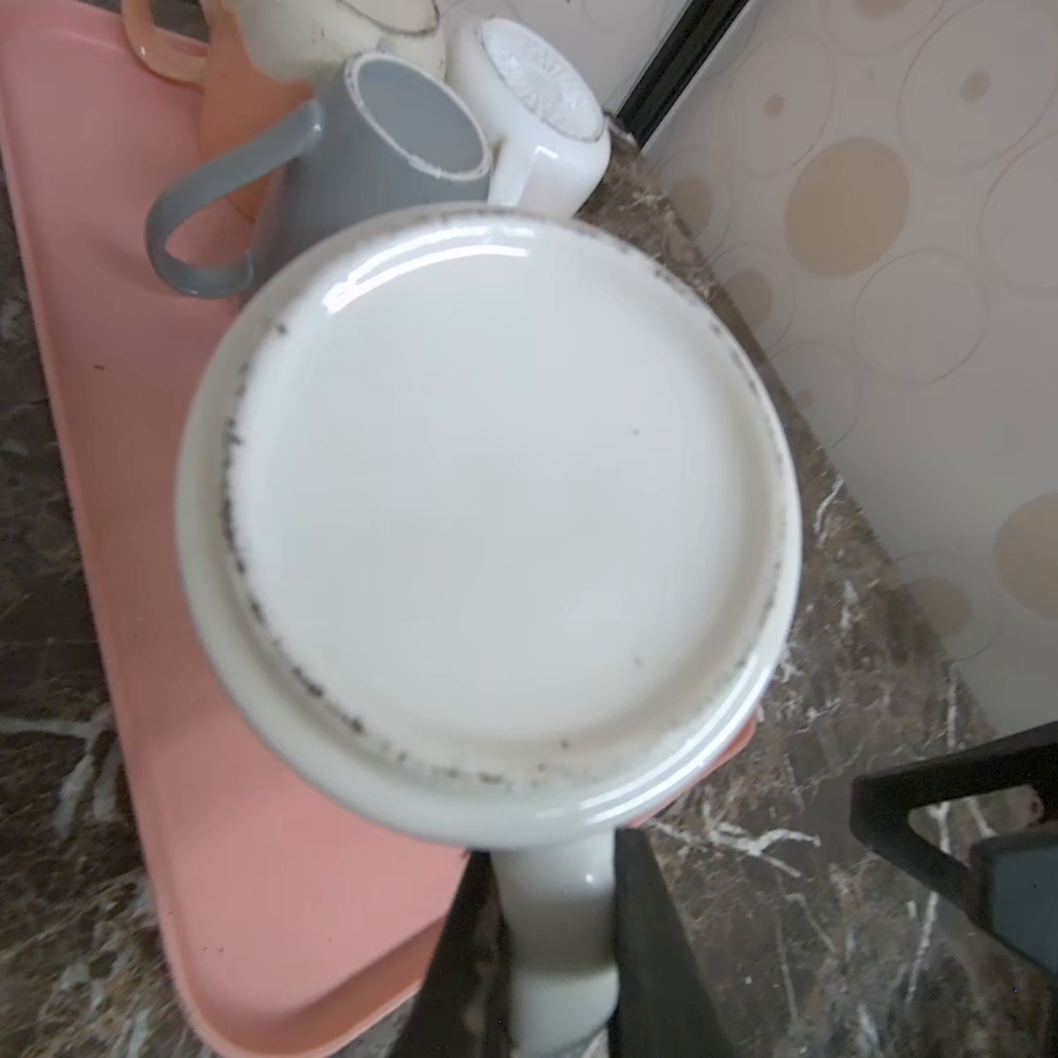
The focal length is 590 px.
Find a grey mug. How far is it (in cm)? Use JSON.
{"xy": [384, 145], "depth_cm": 18.6}
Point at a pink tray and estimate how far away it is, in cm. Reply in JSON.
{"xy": [302, 901], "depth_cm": 17.8}
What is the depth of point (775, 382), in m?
0.519
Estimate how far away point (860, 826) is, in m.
0.163
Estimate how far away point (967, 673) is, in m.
0.560
